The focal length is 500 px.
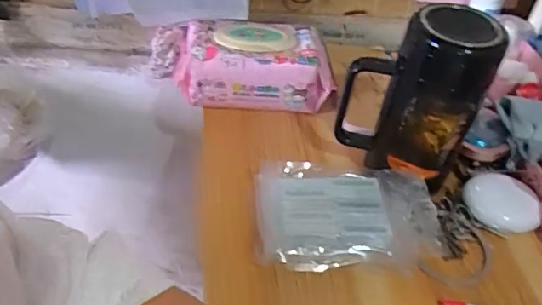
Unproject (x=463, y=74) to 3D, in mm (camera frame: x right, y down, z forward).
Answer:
(175, -71, 464)

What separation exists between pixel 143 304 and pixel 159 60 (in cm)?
42.8

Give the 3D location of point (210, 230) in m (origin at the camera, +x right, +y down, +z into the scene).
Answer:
(-0.112, 0.143, 0.930)

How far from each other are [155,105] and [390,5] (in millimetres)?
379

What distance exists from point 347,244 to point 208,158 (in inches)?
16.66

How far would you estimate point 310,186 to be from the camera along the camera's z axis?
0.502 m

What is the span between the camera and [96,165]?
824 millimetres

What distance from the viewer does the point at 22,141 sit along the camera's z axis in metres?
0.643

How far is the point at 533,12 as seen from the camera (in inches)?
26.36

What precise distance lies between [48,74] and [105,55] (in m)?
0.084

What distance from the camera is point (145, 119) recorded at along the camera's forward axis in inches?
30.78

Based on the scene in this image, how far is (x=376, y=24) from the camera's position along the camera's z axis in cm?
75.0

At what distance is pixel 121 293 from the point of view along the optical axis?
0.309 m

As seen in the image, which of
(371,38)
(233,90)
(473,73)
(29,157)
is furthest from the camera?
(371,38)

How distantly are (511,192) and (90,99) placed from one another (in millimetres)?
574

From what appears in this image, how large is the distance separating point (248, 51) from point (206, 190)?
356mm

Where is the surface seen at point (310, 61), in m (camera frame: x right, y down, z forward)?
(0.047, -0.110, 0.609)

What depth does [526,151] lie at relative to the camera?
581mm

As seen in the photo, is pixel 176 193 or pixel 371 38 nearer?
pixel 371 38

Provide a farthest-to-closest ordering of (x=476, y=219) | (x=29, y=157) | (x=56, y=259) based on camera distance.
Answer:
(x=29, y=157)
(x=476, y=219)
(x=56, y=259)

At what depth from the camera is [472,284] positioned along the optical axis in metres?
0.495

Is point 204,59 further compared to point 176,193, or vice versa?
point 176,193
